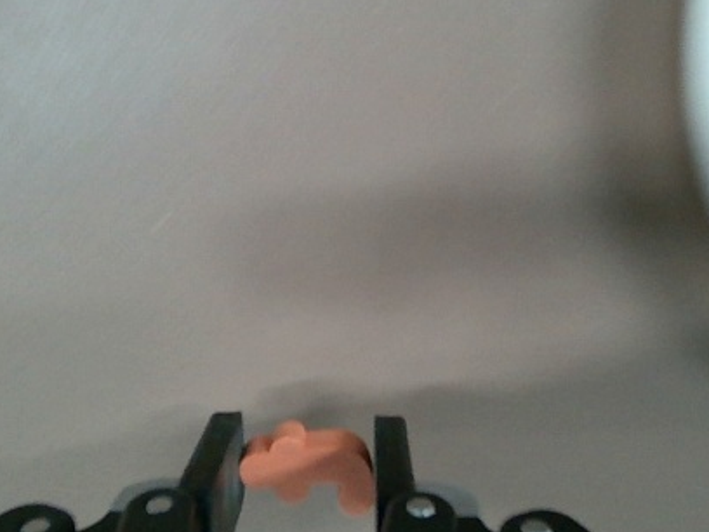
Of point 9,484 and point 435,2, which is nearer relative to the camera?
point 435,2

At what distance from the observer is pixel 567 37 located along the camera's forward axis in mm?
167

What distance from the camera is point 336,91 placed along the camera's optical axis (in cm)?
17.1

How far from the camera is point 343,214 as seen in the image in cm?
17.7

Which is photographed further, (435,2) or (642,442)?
(642,442)

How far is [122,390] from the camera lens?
18.8 cm

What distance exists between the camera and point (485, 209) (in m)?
0.177

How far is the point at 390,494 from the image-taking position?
127 millimetres

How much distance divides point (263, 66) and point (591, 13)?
0.278ft

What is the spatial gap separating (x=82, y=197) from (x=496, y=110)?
111mm

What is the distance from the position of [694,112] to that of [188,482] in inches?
5.88

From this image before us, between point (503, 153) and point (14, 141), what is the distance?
0.128 m

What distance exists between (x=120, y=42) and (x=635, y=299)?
15.1 centimetres

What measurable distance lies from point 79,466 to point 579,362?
14.2 centimetres

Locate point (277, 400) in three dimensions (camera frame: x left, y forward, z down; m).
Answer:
(0.021, 0.188, 0.037)

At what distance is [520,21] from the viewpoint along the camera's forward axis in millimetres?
166

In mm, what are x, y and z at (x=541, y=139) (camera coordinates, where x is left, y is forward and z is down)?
(-48, 172, -33)

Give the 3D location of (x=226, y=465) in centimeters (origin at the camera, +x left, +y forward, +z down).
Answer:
(2.7, 14.6, 4.2)

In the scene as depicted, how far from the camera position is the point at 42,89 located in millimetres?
171

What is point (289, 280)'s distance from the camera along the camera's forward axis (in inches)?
7.13
